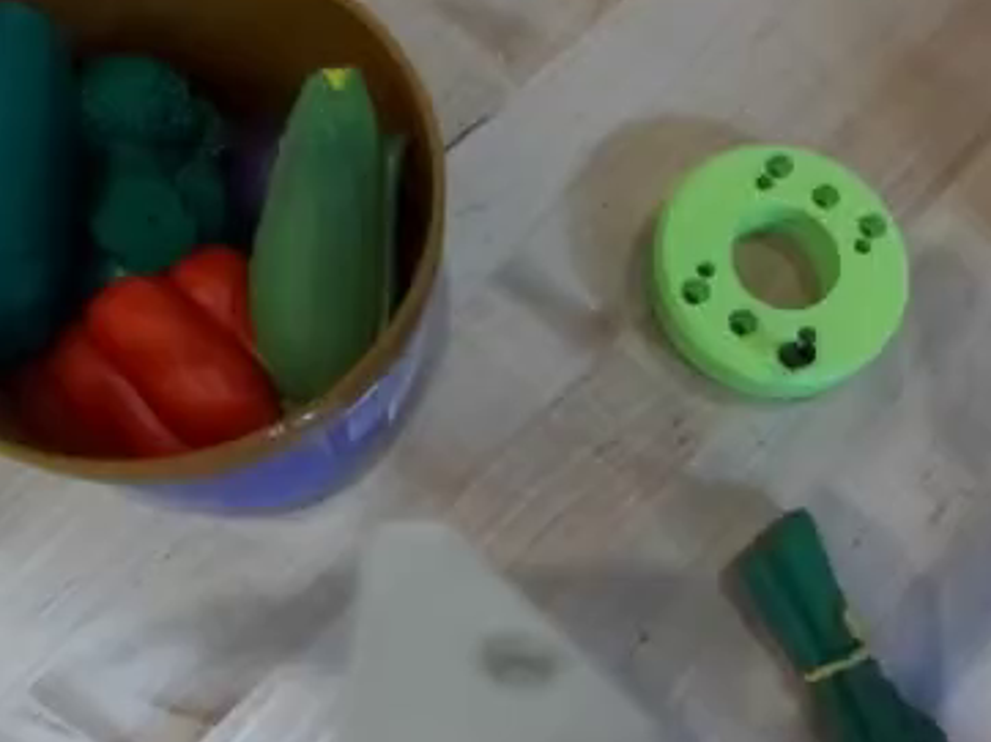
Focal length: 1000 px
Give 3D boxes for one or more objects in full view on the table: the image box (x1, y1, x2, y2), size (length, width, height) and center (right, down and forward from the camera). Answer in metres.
- green plastic ring: [652, 145, 909, 400], [0.097, 0.091, 0.024], [0.101, -0.032, 0.359] m

